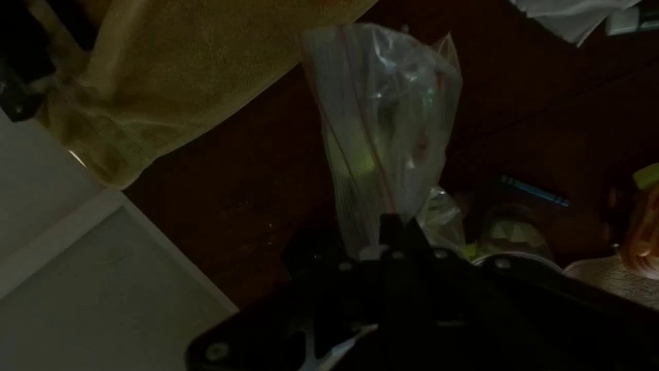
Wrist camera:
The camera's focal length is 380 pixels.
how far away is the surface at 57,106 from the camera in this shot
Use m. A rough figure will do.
~0.57 meters.
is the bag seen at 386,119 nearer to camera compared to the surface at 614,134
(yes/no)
Yes.
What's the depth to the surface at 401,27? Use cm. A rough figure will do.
~36 centimeters.
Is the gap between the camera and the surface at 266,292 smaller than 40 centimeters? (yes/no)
No.
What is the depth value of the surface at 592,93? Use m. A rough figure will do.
~0.34 meters.
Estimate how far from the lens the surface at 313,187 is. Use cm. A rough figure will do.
~50 centimeters.
